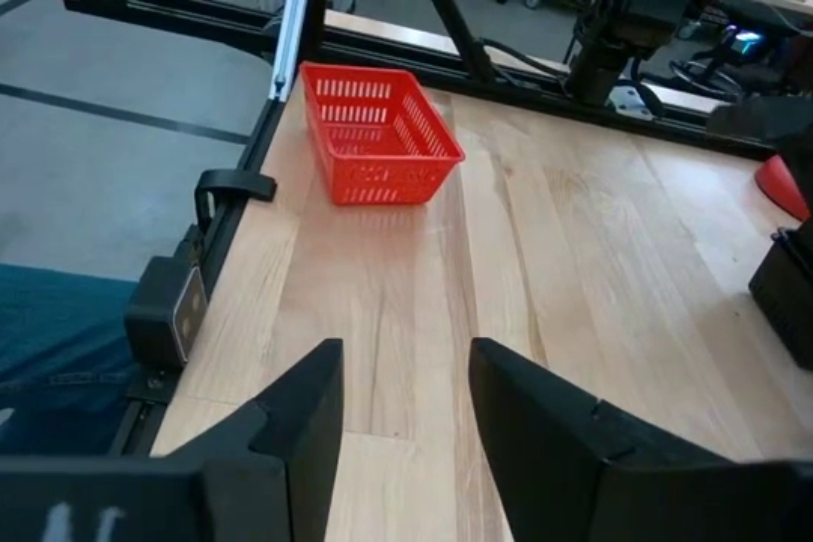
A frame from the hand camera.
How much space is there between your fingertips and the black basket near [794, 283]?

42.4 centimetres

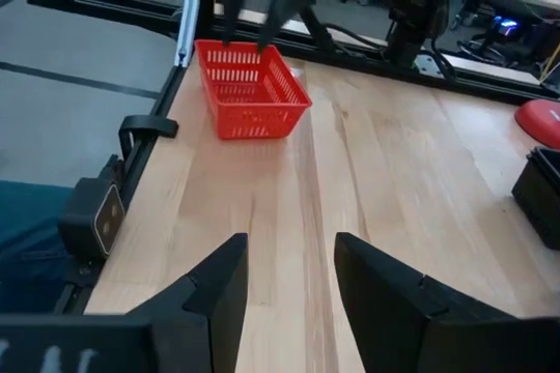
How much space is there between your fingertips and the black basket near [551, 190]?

39.6 centimetres

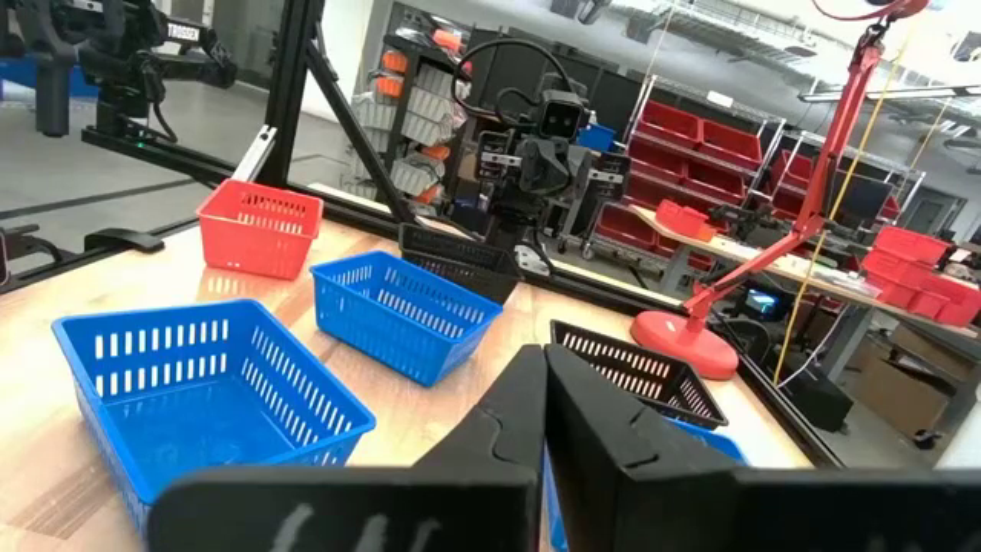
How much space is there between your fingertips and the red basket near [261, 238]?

45.0 centimetres

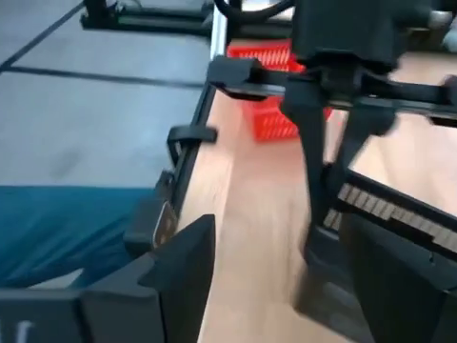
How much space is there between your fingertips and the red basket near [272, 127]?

27.0 centimetres

